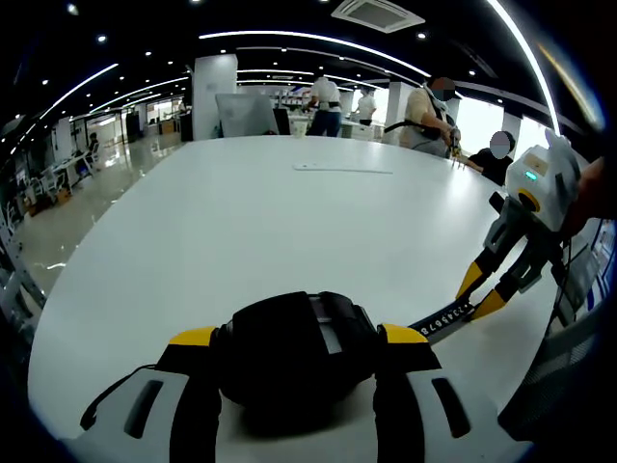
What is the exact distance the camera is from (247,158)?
0.585 meters

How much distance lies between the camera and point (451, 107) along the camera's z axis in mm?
3657

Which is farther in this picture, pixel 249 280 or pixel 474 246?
pixel 474 246

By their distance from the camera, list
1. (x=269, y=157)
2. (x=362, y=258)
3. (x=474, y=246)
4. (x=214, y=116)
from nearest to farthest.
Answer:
(x=362, y=258), (x=474, y=246), (x=269, y=157), (x=214, y=116)

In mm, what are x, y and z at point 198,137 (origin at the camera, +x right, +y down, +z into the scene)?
(-2152, -1968, 3381)

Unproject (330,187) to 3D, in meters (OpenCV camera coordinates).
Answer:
(0.054, -0.101, 0.427)

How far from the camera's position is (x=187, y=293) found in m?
0.179

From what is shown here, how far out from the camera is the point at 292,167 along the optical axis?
52.8 cm

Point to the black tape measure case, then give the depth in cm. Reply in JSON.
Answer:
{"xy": [294, 351], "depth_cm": 6.9}

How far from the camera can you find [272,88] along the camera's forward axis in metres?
5.278

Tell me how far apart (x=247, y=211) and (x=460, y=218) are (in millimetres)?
469

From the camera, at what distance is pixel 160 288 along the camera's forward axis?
177 mm

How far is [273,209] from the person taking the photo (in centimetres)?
33.0

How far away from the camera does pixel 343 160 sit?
2.101 ft

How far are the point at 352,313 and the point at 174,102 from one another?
608.8 cm

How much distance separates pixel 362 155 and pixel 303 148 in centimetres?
23.5

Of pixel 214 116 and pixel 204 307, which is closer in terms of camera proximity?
pixel 204 307

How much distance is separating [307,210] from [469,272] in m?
0.256
